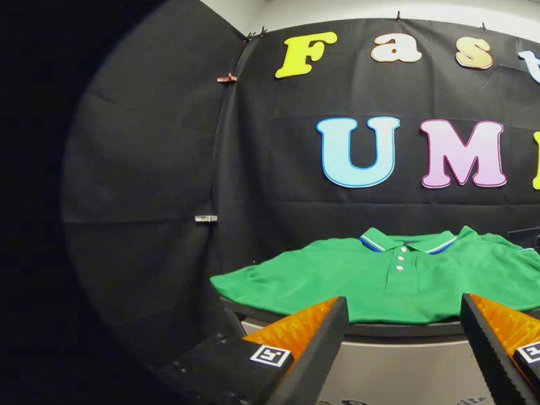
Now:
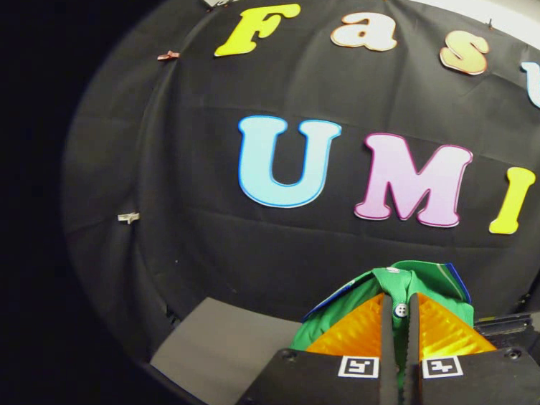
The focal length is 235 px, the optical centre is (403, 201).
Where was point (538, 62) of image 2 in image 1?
[531, 50]
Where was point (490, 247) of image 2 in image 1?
[539, 203]
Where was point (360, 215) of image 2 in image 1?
[427, 185]
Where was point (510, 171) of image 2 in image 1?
[536, 135]
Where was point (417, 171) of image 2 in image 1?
[464, 144]
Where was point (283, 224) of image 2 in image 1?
[365, 202]
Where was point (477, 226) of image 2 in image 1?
[523, 184]
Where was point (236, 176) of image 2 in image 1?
[320, 167]
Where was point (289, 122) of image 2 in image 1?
[358, 121]
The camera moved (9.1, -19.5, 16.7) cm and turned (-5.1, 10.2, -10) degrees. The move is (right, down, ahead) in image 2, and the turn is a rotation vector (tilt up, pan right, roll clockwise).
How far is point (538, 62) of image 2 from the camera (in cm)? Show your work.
In image 1: (531, 50)
Lens distortion: too large to triangulate
Estimated depth ≈ 78.9 cm
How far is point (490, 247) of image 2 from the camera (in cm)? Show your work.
In image 1: (539, 203)
Lens distortion: too large to triangulate
Estimated depth ≈ 85.0 cm
